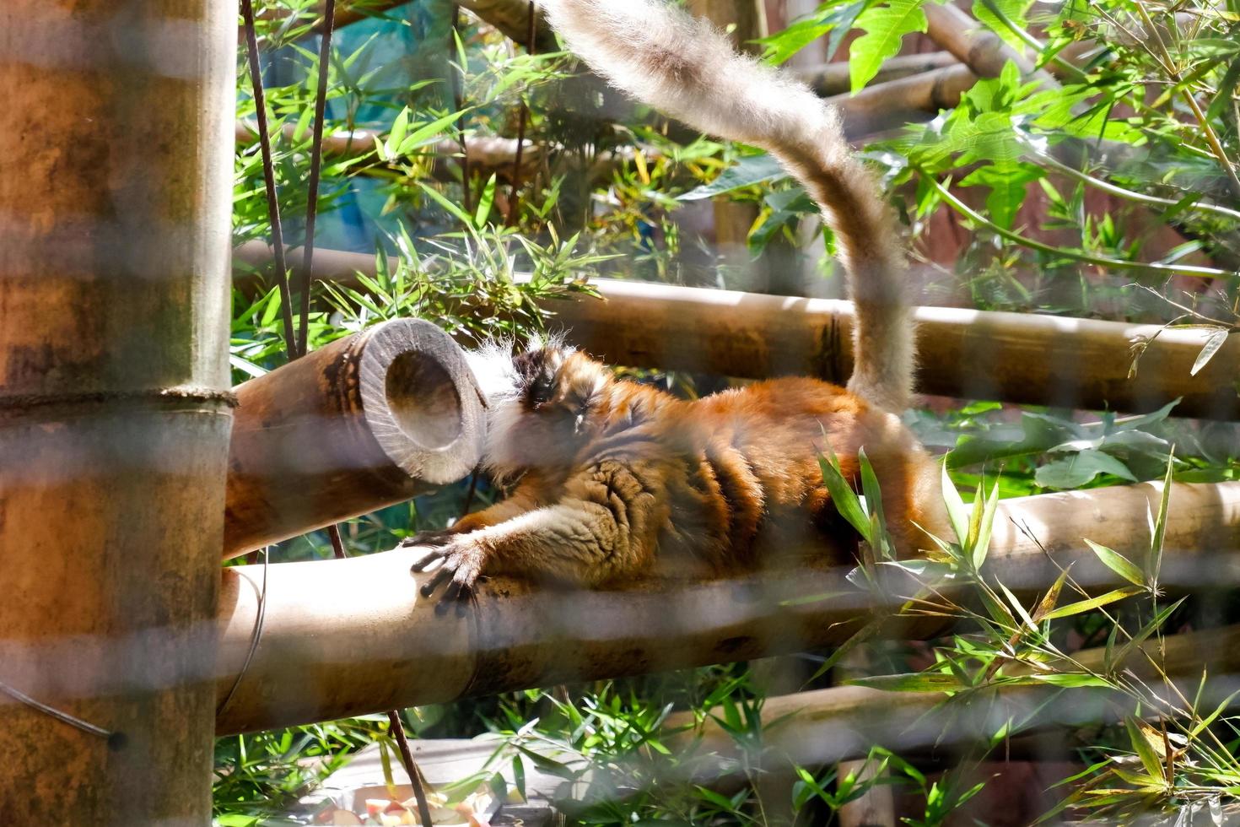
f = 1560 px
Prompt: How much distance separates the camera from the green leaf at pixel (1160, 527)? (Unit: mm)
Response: Around 1143 mm.

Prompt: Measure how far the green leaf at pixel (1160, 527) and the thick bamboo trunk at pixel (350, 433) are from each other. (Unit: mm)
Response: About 596 mm.

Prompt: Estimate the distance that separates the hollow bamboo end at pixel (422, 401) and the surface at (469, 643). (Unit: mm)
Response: approx 170 mm

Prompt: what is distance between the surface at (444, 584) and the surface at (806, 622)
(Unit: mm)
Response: Roughly 308 mm in a straight line.

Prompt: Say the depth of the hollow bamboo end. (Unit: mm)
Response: About 1026 mm from the camera.

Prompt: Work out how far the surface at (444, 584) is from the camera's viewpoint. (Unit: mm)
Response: Somewhere near 1076 mm.

